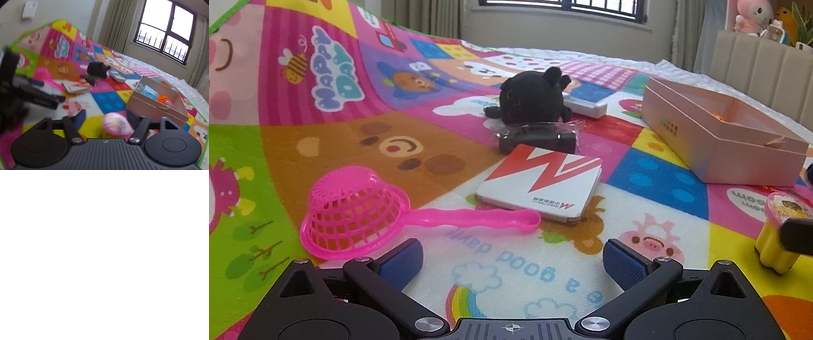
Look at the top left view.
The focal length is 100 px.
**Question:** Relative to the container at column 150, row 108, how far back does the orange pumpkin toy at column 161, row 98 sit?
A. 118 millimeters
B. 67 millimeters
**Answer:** A

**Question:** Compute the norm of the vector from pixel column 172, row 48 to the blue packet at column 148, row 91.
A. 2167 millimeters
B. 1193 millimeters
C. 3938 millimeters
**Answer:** A

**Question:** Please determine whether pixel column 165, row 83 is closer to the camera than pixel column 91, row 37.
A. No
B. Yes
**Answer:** B

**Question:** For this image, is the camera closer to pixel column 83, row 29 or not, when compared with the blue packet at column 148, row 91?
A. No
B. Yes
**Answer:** A

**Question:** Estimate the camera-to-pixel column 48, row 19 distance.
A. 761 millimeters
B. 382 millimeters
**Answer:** A

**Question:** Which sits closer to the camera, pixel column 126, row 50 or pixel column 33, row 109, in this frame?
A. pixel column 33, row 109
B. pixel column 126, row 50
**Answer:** A

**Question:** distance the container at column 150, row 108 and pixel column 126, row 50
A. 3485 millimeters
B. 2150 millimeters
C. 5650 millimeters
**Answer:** B

